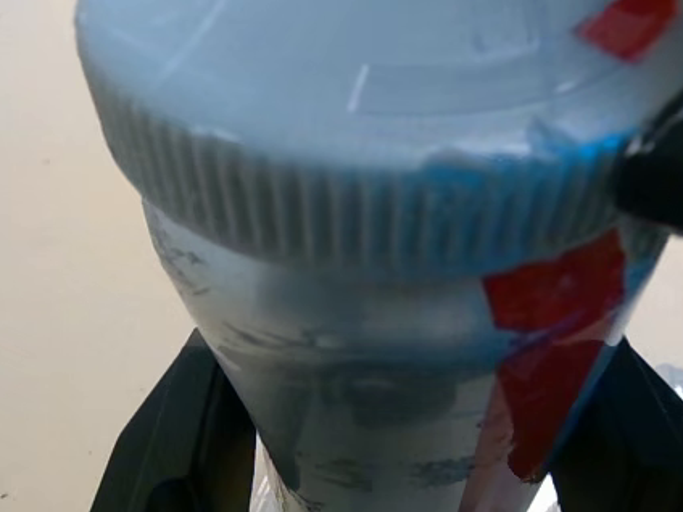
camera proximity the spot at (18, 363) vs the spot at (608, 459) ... the spot at (608, 459)
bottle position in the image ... (395, 409)
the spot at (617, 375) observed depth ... 9 cm
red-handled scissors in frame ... N
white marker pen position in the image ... not found
